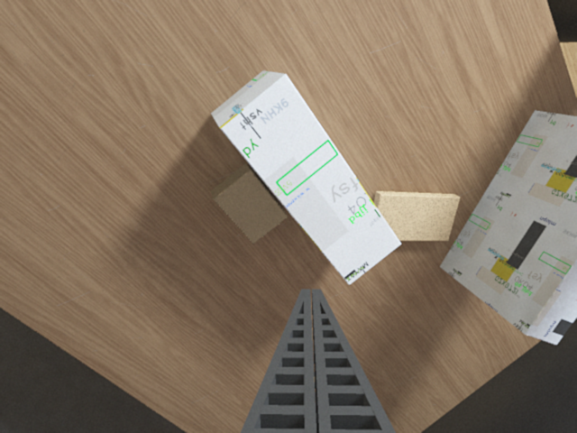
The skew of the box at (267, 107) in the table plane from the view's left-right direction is 54°.
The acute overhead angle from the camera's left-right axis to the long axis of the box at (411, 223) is 7°.
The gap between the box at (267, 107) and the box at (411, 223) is 0.4 inches.
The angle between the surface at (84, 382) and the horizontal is 90°.
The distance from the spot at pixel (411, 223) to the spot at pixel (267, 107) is 8.7 inches.
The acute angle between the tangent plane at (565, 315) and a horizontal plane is 0°.
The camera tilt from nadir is 26°.
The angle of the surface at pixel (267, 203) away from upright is 90°.
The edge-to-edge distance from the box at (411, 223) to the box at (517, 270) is 0.7 inches.
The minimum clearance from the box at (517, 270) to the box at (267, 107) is 5.0 inches.
